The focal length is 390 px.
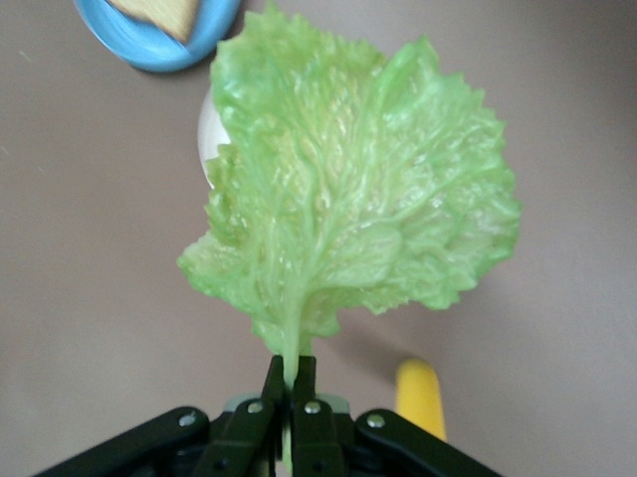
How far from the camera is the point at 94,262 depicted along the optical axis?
532 millimetres

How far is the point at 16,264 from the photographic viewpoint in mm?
564

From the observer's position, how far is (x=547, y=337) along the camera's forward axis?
1.365ft

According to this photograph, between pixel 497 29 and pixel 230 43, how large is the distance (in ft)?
1.121

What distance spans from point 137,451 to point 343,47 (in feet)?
0.416

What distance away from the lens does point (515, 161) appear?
0.384 m

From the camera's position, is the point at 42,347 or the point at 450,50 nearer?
the point at 450,50

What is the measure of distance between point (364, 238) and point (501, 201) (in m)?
0.043

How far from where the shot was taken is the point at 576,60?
0.353 meters

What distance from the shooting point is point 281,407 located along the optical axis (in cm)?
13.0

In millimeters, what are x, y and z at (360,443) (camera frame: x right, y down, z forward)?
(11, 57, 107)

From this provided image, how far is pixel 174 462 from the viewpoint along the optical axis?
10.3 centimetres

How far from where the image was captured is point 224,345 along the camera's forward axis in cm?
51.5

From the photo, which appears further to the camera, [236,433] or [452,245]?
[452,245]

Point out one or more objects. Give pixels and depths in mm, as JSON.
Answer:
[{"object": "leaf", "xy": [358, 199], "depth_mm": 119}, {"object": "yellow mustard bottle", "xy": [418, 397], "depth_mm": 353}]

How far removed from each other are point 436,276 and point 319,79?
0.237ft

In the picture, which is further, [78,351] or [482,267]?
[78,351]

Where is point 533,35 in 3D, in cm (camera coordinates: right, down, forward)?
(19.9, -19.1, 35.6)
